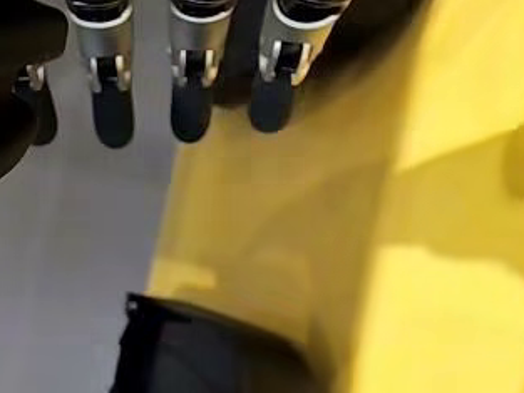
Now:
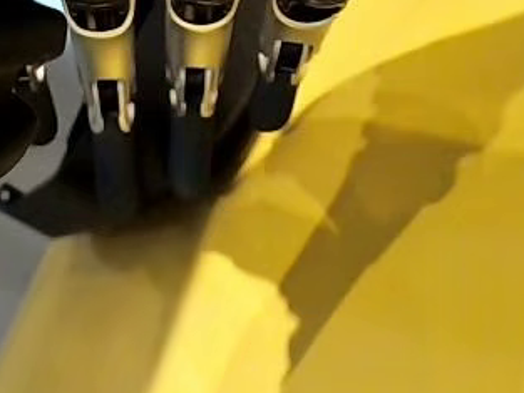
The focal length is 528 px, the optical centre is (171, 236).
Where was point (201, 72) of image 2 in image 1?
on the gripper
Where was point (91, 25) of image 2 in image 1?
on the gripper
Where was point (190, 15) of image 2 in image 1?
on the gripper
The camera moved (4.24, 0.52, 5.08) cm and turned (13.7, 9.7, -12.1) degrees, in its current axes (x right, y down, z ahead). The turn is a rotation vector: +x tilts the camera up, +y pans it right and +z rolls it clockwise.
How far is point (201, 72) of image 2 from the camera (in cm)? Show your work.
Same point in image 1: it moves with the camera, so can't triangulate
Estimated depth ≈ 13.6 cm
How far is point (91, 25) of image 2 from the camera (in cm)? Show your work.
Same point in image 1: it moves with the camera, so can't triangulate
Estimated depth ≈ 12.4 cm
